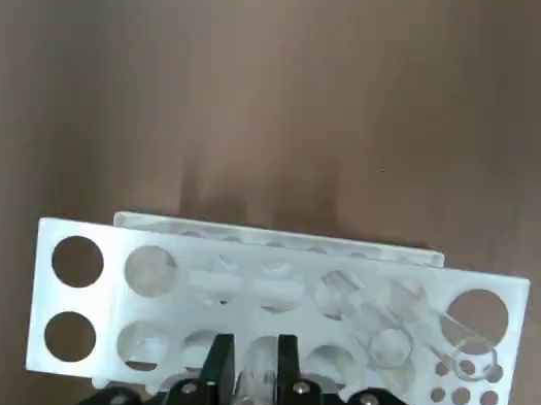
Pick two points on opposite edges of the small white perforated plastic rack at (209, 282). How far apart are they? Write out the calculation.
Physical span ≈ 22.2 cm
Edge pixels: (34, 290), (518, 346)
Span in the image = √((518 - 34)² + (346 - 290)²) = 487 px
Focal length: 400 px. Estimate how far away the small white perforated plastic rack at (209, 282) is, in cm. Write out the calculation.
Depth = focal length × physical span / span in the image = 400 × 22.2 / 487 = 18.2 cm
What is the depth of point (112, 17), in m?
0.26
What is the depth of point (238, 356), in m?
0.18
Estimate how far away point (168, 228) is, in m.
0.27
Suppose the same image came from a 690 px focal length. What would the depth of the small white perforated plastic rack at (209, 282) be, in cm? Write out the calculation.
Depth = focal length × physical span / span in the image = 690 × 22.2 / 487 = 31.5 cm
